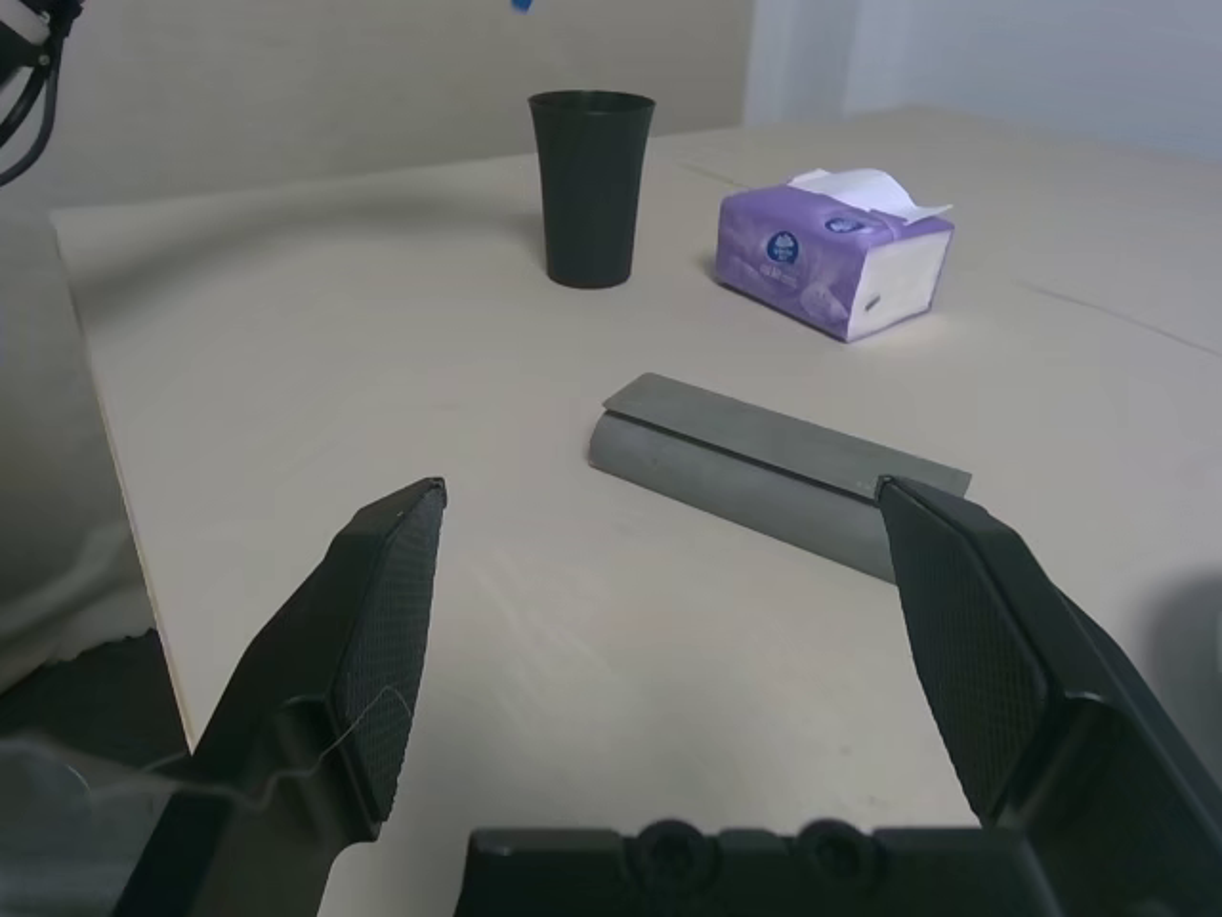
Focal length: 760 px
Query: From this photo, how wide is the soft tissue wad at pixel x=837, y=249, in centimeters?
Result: 15.0 cm
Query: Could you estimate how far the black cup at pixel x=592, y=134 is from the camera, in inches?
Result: 18.3 in
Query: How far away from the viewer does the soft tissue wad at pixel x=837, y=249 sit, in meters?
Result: 0.456 m
